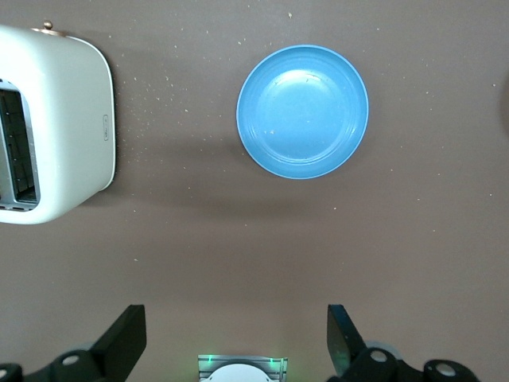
Operator: which way sideways does the blue plate at pixel (303,107) need to go in the picture to line up with the gripper? Answer in JSON.
Robot: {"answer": "left"}
Operator: The blue plate at pixel (303,107) doesn't move. Which way, right or left, does the white toaster need to travel in the image to reach it? Answer in JSON.
Robot: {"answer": "right"}
